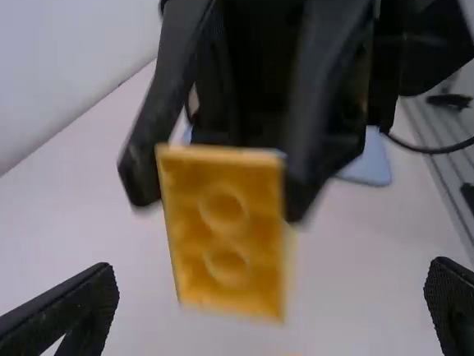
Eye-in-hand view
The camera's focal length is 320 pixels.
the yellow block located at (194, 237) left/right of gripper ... left
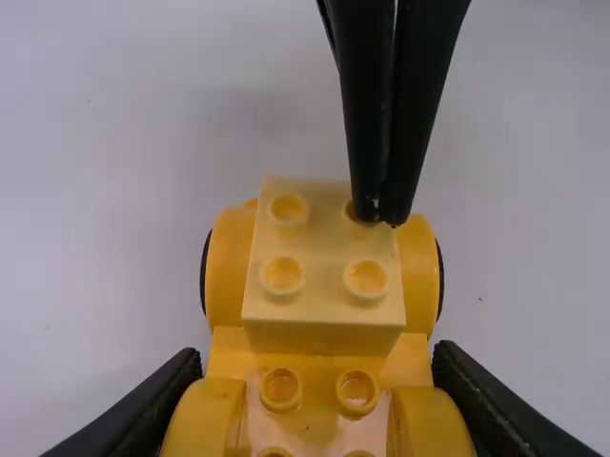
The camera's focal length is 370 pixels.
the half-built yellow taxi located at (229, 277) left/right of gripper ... left
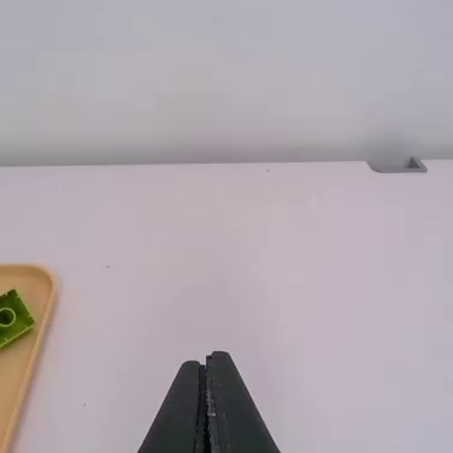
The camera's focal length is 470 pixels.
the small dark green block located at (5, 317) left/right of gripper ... left
